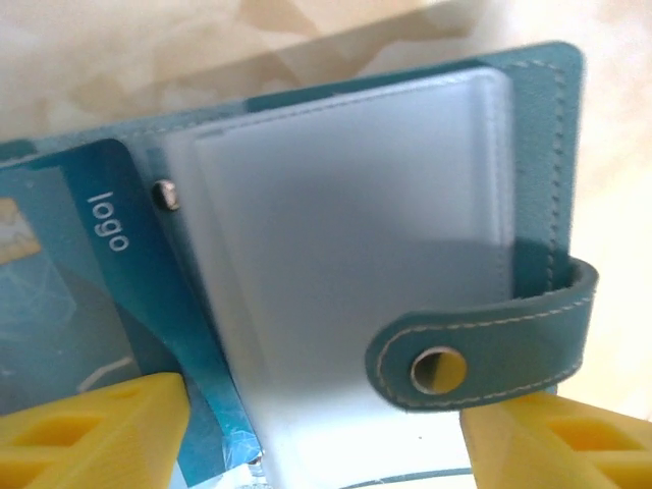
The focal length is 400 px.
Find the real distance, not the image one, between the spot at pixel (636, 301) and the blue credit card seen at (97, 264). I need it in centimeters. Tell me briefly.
My estimate is 13.8 centimetres.
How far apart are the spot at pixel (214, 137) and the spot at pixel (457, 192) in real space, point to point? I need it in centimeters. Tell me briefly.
Just about 4.4 centimetres.
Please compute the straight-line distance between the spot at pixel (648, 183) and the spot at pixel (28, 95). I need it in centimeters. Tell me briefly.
I'd say 14.1 centimetres.
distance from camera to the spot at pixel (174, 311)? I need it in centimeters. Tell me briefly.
The spot at pixel (174, 311) sits about 7.9 centimetres away.
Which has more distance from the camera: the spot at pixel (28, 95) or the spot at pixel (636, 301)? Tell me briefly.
The spot at pixel (636, 301) sits farther back.
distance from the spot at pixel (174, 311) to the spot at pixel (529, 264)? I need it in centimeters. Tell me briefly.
About 7.1 centimetres apart.
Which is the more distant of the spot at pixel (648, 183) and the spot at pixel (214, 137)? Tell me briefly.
Looks like the spot at pixel (648, 183).
